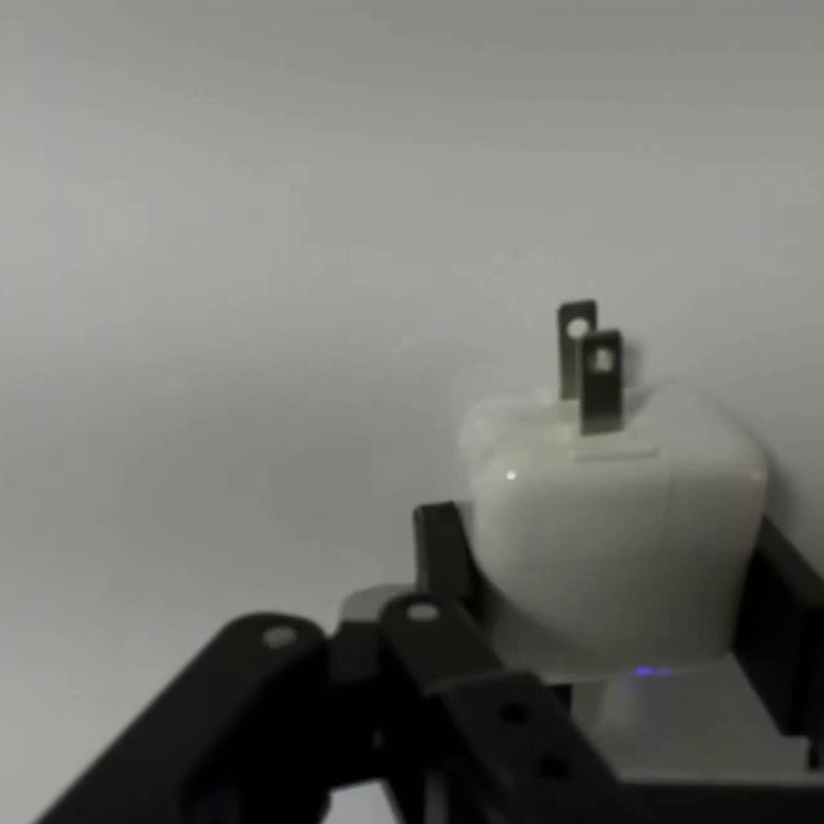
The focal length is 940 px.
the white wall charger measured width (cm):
4.5
